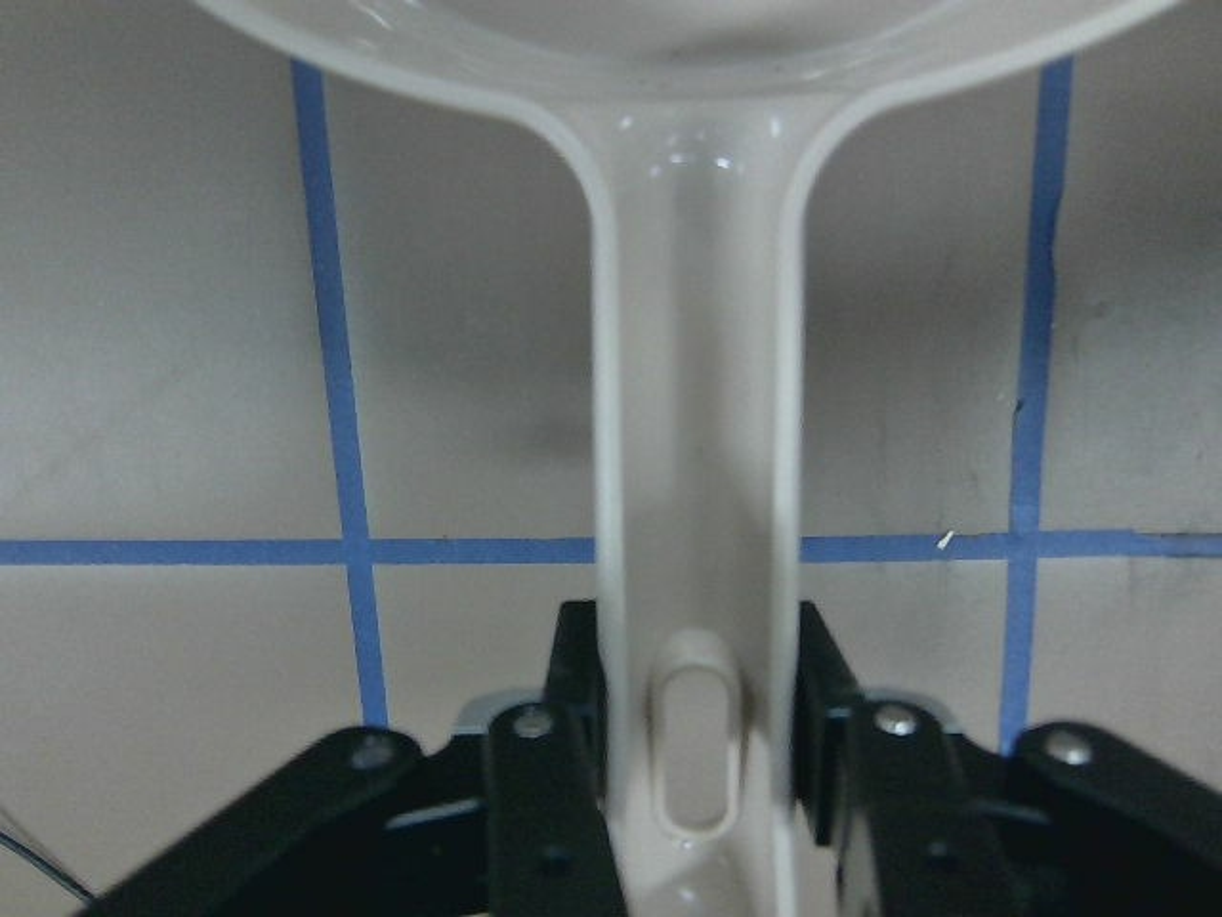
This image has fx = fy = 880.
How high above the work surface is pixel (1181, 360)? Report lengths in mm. 0 mm
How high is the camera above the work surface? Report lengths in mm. 310 mm
